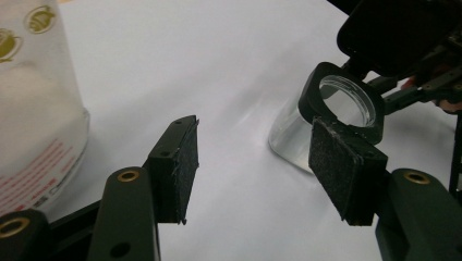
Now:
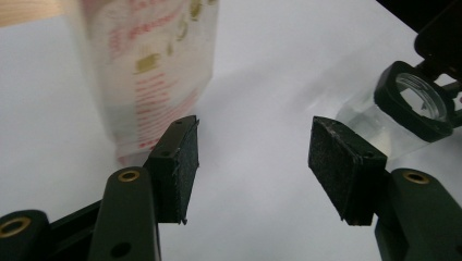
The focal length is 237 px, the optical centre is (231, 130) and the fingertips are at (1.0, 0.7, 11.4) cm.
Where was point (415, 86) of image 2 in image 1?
[345, 87]
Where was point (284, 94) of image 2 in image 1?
[212, 108]
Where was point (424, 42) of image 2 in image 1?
[346, 39]
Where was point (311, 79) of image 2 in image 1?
[243, 87]
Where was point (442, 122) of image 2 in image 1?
[371, 128]
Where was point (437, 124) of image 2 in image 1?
[365, 132]
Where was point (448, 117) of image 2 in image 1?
[377, 122]
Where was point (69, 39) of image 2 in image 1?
out of view
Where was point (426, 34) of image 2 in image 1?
[346, 30]
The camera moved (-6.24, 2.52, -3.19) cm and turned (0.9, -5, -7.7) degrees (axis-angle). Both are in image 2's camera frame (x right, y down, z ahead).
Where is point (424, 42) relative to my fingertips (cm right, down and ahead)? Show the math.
Same point in image 1: (346, 39)
Lens distortion: small
Without the rotation = (346, 39) rotated by (-0.9, 5, 7.7) degrees = (384, 57)
Parallax in x = 384 − 424 = -40 px
Pixels from centre = 384 − 231 = 153 px
Depth = (focal length × move right − pixels from centre × move ahead) ÷ parallax = (237 × (-6.24) − 153 × (-3.19)) ÷ (-40) = (-1478.88 − (-488.07)) ÷ (-40) = -990.81 ÷ (-40) = 24.8 cm
Right of the camera ≈ 20.4 cm
Down from the camera ≈ -9.3 cm
Offset = (right, down, depth) − fingertips = (20.4, -9.3, 24.8) − (1.0, 0.7, 11.4) = (19.4, -10.0, 13.4) cm
Between the fingers? no
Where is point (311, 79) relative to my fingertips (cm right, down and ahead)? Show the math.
Same point in image 1: (243, 87)
Lens distortion: small
Without the rotation = (243, 87) rotated by (-0.9, 5, 7.7) degrees = (269, 94)
Parallax in x = 269 − 311 = -42 px
Pixels from centre = 269 − 231 = 38 px
Depth = (focal length × move right − pixels from centre × move ahead) ÷ parallax = (237 × (-6.24) − 38 × (-3.19)) ÷ (-42) = (-1478.88 − (-121.22)) ÷ (-42) = -1357.66 ÷ (-42) = 32.3 cm
Right of the camera = (x − centre x) × depth ÷ focal length = (311 − 231) × 32.3 ÷ 237 = 10.9 cm
Down from the camera = (y − centre y) × depth ÷ focal length = (79 − 130) × 32.3 ÷ 237 = -7.0 cm
Offset = (right, down, depth) − fingertips = (10.9, -7.0, 32.3) − (1.0, 0.7, 11.4) = (9.9, -7.7, 20.9) cm
Between the fingers? no
